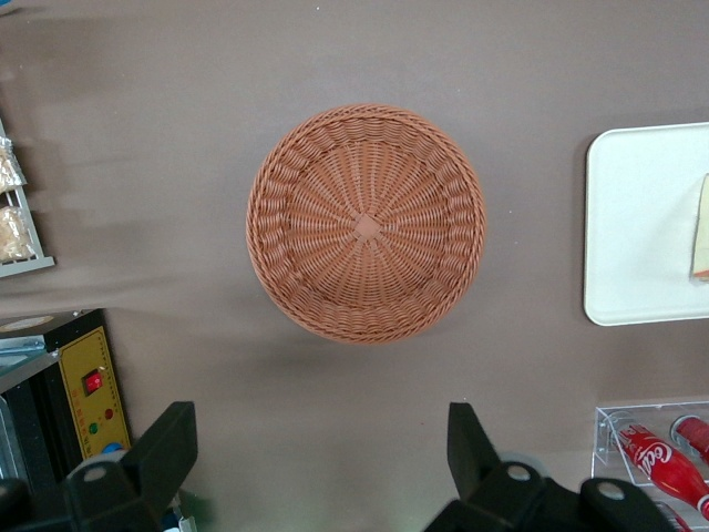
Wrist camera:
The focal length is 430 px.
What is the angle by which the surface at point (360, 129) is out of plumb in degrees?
33°
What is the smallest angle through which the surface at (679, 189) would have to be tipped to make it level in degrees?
0°
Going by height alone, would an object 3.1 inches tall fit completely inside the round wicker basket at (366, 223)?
no
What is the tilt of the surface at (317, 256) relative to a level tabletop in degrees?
4°
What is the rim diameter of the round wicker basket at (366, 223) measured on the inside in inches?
10.8 inches
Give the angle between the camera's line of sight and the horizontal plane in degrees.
80°
